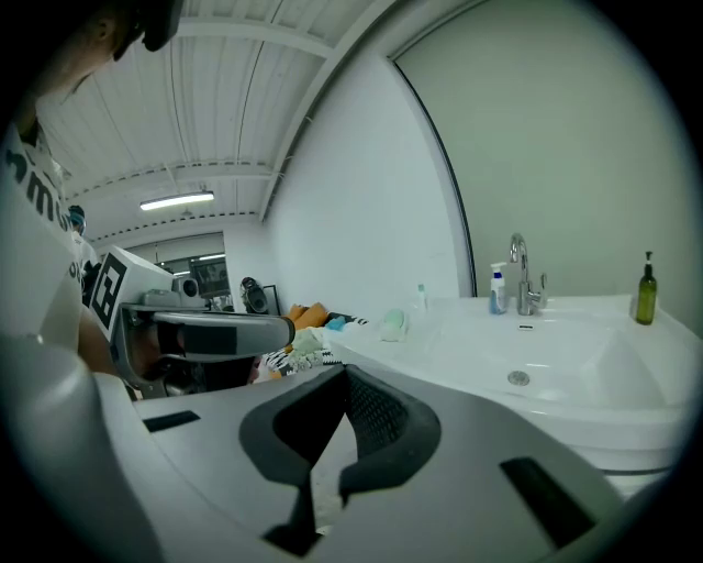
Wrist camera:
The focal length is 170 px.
Input: I need the actual distance from pixel <302, 223> to pixel <394, 383>, not the on-screen one. Spell it out.
Output: seventy-two inches
Input: Tell me how far into the scene pixel <394, 383> sits, measured from the camera. Spell it out.
Output: twelve inches
Input: How far back from the lens is pixel <395, 186>? Spell it out.
Output: thirty inches
Input: Depth estimate for pixel <458, 287>, please. Spell it out.
Output: twenty-five inches
